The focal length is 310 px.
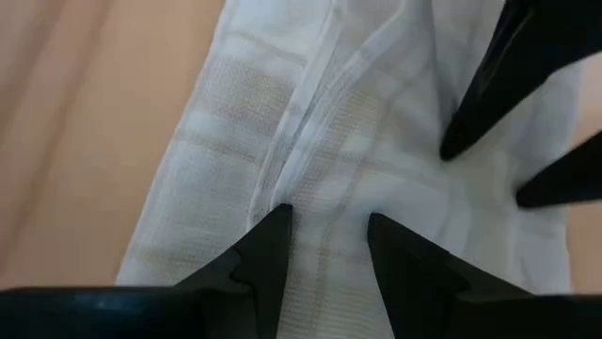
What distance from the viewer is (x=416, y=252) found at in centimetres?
7.4

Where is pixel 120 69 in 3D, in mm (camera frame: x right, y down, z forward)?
(-53, -30, 88)

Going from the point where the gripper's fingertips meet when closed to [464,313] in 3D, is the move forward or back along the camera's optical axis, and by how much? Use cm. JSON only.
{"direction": "back", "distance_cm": 5.4}

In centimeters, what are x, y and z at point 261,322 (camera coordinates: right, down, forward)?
(-0.8, 3.3, 6.5)

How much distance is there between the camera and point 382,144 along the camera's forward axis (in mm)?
120

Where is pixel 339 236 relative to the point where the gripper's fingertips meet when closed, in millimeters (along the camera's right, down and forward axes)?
(4, 6, 6)

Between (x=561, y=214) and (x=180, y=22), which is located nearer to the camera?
(x=180, y=22)

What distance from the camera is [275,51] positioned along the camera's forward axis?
0.365ft

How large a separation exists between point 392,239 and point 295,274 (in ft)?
0.143

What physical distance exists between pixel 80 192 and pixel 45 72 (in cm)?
3.3

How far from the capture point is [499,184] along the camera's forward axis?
0.140m

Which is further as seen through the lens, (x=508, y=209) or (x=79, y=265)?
(x=508, y=209)

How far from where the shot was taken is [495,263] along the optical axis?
13.5cm

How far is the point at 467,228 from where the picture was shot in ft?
0.433

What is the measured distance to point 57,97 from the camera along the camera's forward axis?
81 mm

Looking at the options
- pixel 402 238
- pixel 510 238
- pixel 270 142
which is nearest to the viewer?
pixel 402 238

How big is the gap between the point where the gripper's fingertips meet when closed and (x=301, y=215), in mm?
11

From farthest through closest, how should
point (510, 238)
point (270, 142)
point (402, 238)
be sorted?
point (510, 238) > point (270, 142) > point (402, 238)

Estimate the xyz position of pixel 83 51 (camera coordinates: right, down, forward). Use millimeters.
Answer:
(-61, -33, 84)

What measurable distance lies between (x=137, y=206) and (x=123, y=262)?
1.7 cm

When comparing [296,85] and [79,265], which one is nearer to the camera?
[79,265]

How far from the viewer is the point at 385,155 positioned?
120mm

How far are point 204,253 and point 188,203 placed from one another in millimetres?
18

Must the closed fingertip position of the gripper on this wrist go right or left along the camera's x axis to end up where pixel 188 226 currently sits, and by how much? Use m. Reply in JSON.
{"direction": "left", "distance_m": 0.047}

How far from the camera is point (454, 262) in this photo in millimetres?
70
